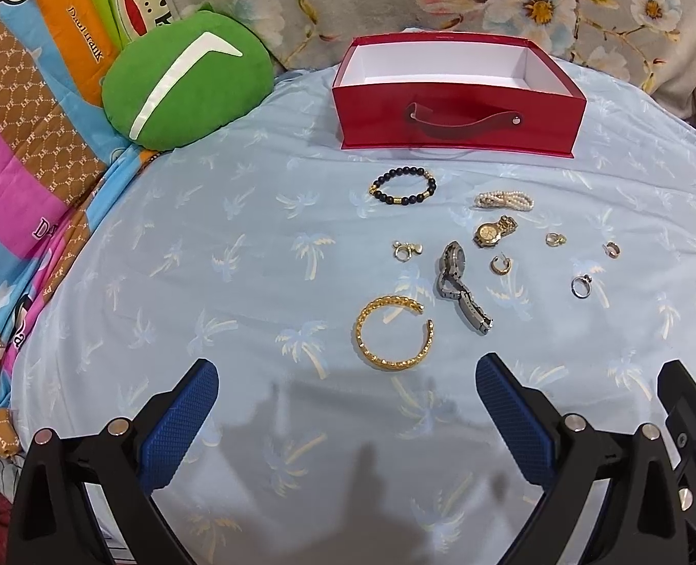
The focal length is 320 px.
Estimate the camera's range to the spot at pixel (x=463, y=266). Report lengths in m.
0.252 metres.
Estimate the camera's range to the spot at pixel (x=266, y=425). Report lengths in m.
0.204 metres.
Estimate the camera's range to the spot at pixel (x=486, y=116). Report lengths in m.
0.316 metres.
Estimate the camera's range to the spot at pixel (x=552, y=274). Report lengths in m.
0.236 metres.
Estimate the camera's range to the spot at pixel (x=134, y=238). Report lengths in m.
0.361 metres.
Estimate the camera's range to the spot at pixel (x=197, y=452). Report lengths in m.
0.195 metres.
